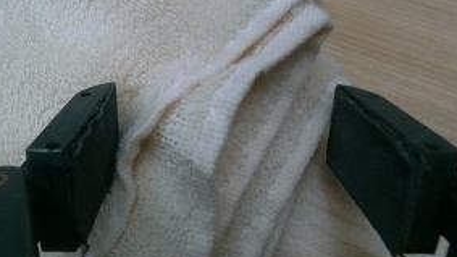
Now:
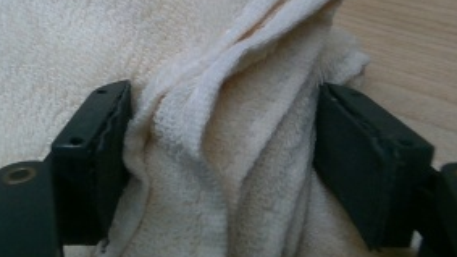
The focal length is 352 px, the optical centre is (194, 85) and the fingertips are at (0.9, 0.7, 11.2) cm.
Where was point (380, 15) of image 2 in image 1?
[352, 43]
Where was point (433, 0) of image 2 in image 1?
[398, 34]
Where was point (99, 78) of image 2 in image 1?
[91, 78]
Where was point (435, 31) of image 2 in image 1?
[398, 61]
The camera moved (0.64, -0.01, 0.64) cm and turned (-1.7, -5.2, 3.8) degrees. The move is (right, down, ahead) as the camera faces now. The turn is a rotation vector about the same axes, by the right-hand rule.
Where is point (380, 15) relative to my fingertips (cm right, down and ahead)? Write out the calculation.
Match in image 1: (352, 43)
Lens distortion: small
With the camera's turn undone = (352, 43) rotated by (1.7, 5.2, -3.8) degrees = (389, 18)
Parallax in x = 389 − 380 = 9 px, too small to triangulate
Depth by eye ≈ 11.9 cm
Right of the camera = (x − centre x) × depth ÷ focal length = (380 − 194) × 11.9 ÷ 352 = 6.3 cm
Down from the camera = (y − centre y) × depth ÷ focal length = (15 − 85) × 11.9 ÷ 352 = -2.4 cm
From the fingertips = (right, down, depth) − fingertips = (6.3, -2.4, 11.9) − (0.9, 0.7, 11.2) = (5.4, -3.1, 0.7) cm
Between the fingers? no
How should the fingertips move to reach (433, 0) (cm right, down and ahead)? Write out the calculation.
Match in image 1: (398, 34)
Lens distortion: small
With the camera's turn undone = (398, 34) rotated by (1.7, 5.2, -3.8) degrees = (440, 4)
Parallax in x = 440 − 433 = 7 px, too small to triangulate
Depth by eye ≈ 11.6 cm
Right of the camera = (x − centre x) × depth ÷ focal length = (433 − 194) × 11.6 ÷ 352 = 7.9 cm
Down from the camera = (y − centre y) × depth ÷ focal length = (0 − 85) × 11.6 ÷ 352 = -2.8 cm
From the fingertips = (right, down, depth) − fingertips = (7.9, -2.8, 11.6) − (0.9, 0.7, 11.2) = (7.0, -3.5, 0.4) cm
Between the fingers? no
